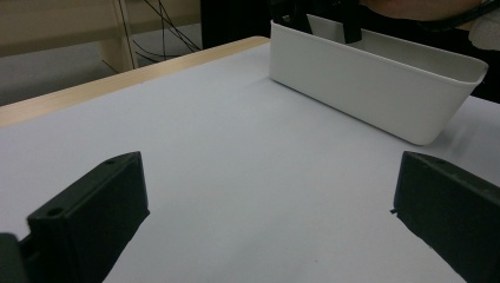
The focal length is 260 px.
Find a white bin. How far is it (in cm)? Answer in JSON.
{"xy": [394, 81], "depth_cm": 30.8}
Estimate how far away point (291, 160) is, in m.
0.296
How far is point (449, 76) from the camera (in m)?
0.345
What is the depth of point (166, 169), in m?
0.270
